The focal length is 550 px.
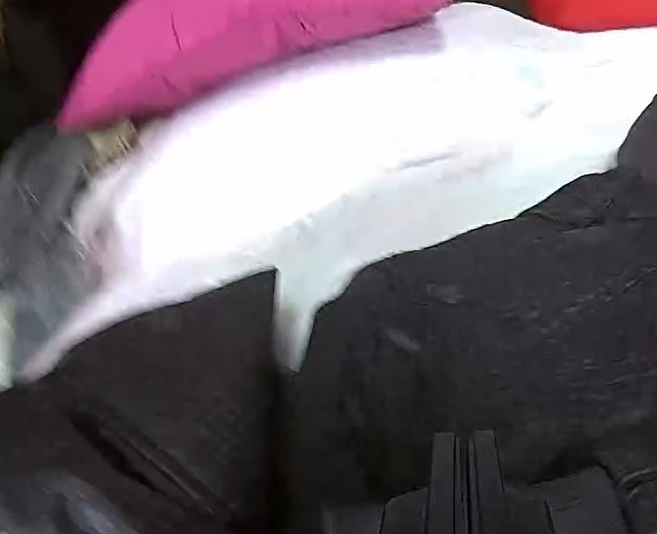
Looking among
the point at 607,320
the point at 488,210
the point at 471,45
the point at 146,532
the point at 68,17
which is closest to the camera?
the point at 146,532

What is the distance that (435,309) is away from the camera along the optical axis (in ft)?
0.759

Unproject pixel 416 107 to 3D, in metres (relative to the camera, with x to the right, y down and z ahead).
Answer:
(0.067, -0.131, 0.428)

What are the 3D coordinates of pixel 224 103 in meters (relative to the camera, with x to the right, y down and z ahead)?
(-0.107, -0.159, 0.517)

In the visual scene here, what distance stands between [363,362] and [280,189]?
0.921 feet

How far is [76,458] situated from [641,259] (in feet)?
0.765

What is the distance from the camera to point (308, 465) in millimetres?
191

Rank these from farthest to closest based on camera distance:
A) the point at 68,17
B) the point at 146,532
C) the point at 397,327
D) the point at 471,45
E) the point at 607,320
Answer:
the point at 68,17 > the point at 471,45 > the point at 397,327 > the point at 607,320 > the point at 146,532

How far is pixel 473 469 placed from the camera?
0.097m

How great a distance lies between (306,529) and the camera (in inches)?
6.70

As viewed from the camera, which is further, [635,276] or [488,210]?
[488,210]

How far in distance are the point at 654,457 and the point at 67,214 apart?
0.585 m

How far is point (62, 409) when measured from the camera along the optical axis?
0.617 ft

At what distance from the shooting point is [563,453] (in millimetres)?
158

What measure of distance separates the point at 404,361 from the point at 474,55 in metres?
0.320

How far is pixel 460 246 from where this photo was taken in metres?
0.257

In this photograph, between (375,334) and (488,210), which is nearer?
(375,334)

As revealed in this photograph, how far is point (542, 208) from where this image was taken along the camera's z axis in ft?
0.838

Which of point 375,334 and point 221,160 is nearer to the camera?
point 375,334

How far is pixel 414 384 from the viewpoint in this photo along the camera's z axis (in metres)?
0.205

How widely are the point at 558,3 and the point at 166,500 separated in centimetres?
63.7

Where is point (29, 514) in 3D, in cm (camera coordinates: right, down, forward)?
(-10.4, 7.7, 14.8)

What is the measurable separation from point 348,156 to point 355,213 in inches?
3.49
